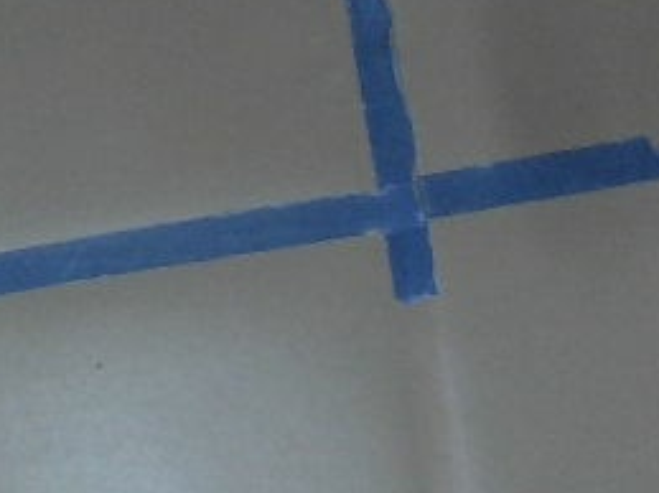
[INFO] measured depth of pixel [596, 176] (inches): 10.4
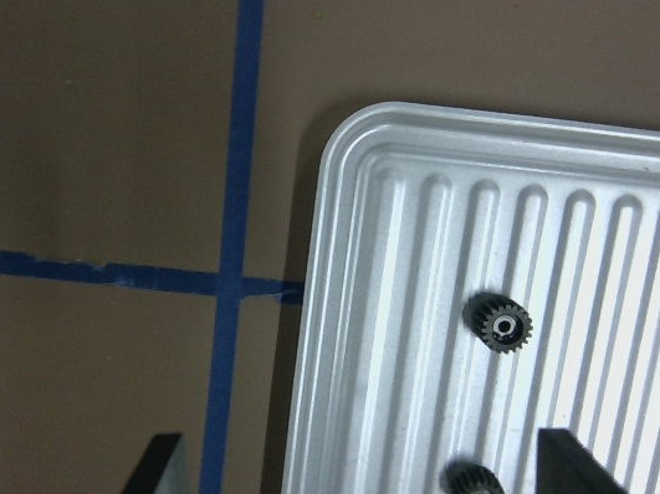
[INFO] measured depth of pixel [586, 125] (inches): 9.2
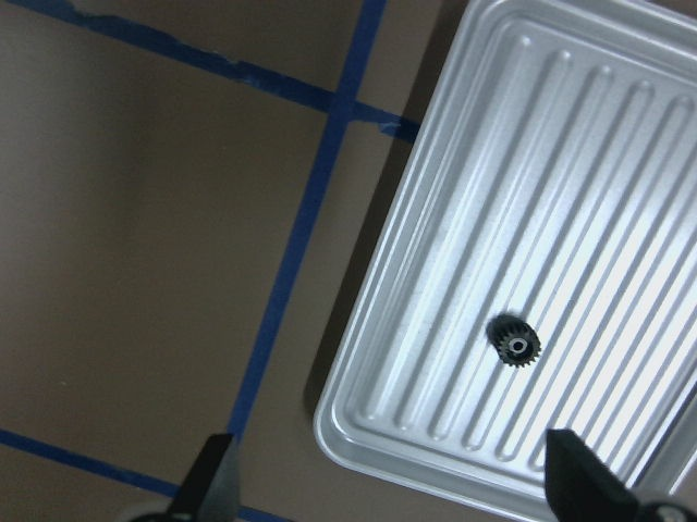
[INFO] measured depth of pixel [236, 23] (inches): 9.0
